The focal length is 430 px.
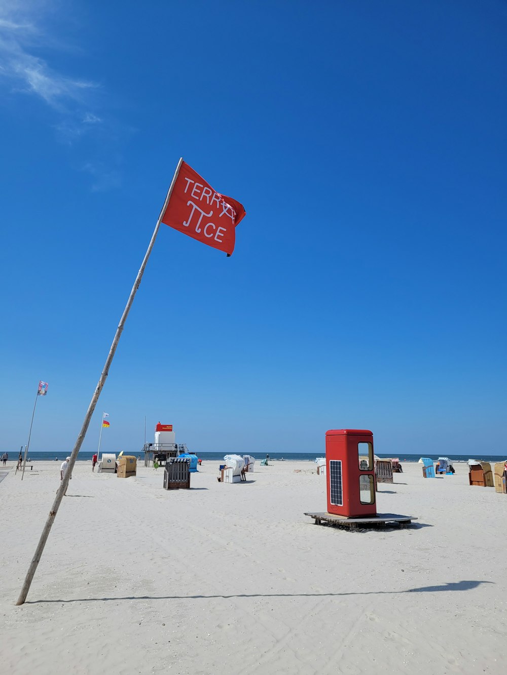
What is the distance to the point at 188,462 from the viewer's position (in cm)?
2130

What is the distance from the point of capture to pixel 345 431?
37.3ft

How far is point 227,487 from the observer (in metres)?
22.8

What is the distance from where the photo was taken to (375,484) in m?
11.8

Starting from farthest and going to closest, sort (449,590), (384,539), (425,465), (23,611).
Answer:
(425,465), (384,539), (449,590), (23,611)

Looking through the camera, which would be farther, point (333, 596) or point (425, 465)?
point (425, 465)

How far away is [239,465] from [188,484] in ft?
19.9

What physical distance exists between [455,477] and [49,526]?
3279cm

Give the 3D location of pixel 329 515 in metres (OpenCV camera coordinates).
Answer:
(2.02, 4.75, 11.52)

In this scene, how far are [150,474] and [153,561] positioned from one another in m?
26.9

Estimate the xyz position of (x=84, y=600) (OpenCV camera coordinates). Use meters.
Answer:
(-2.31, 3.61, 5.92)

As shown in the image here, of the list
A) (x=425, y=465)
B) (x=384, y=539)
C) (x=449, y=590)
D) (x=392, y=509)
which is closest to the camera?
(x=449, y=590)

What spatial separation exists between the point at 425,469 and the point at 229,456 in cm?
1515

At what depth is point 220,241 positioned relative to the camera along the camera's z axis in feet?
24.3

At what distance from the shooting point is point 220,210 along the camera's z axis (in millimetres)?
7434

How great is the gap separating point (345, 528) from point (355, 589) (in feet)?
15.4

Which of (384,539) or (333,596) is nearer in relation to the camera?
(333,596)

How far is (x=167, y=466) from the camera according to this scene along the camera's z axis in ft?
69.5

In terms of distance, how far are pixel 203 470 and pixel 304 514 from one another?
99.6 ft

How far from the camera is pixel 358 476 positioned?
1130cm

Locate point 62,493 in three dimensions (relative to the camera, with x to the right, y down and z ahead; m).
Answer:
(-2.65, 2.17, 5.99)

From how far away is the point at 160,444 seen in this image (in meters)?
47.8

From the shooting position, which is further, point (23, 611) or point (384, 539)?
point (384, 539)
